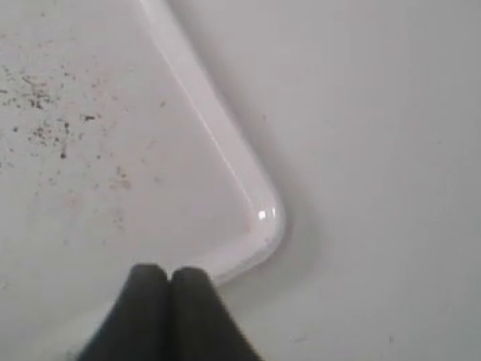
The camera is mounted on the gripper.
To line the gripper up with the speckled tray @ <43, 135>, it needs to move seven centimetres to the left.
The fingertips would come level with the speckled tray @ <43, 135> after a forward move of twenty-four centimetres.
